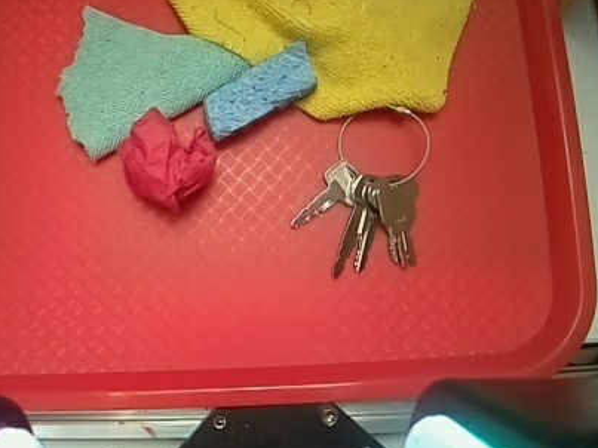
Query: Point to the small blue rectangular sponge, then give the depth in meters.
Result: <263, 89>, 0.27 metres
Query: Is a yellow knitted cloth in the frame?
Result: Yes.
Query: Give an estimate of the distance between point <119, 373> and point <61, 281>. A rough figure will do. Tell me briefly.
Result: Around 0.06 metres, point to point.
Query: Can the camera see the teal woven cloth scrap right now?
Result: Yes.
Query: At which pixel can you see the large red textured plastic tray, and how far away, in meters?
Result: <202, 316>, 0.27 metres
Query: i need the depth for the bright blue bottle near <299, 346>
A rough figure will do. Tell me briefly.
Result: The camera can't see the bright blue bottle from here.
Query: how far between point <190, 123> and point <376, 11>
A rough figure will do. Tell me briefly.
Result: ~0.12 metres
